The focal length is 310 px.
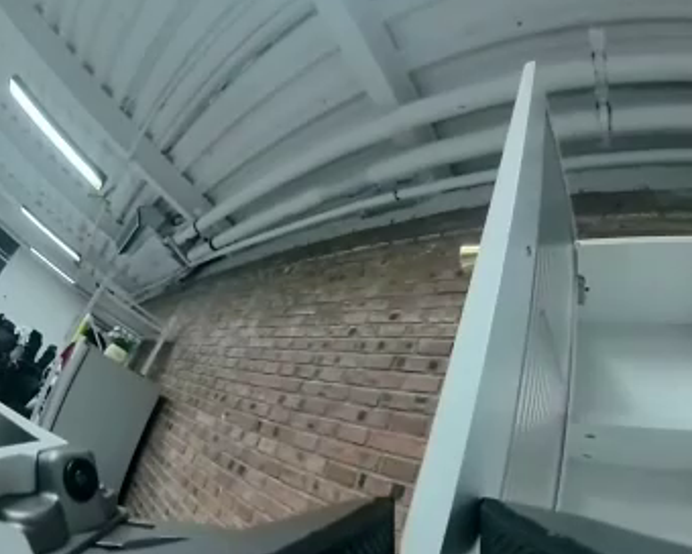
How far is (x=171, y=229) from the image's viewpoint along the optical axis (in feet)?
9.422

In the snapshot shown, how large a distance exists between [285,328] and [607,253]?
4.024ft

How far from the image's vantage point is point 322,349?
3.682 ft

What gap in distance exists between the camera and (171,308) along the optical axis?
2.934m

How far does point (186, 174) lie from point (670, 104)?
2840mm

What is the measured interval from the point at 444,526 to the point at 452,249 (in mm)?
1081

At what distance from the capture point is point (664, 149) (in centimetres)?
62.4

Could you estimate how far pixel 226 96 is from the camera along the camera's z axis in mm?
1755

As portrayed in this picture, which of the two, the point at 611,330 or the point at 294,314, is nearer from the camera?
the point at 611,330

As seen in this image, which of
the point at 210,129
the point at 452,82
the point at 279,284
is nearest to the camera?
the point at 452,82

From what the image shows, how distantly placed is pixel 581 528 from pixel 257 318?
1655 mm

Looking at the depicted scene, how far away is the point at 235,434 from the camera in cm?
111.9

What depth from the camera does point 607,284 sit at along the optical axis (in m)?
0.428

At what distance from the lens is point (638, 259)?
366mm

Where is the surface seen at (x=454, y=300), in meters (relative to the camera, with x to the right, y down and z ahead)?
(0.328, 0.064, 0.903)

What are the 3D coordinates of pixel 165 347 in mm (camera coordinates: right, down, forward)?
(-1428, 477, 2348)

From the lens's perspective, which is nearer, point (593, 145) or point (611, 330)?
point (611, 330)

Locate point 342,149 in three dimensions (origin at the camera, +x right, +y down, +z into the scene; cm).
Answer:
(-2.5, -49.6, 123.5)

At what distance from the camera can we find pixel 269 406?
1.096m

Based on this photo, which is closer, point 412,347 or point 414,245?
point 412,347

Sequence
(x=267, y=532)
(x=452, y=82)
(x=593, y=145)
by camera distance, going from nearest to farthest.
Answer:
(x=267, y=532), (x=593, y=145), (x=452, y=82)

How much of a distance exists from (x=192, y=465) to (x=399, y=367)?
1.053m

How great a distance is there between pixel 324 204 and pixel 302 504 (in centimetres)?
127.0
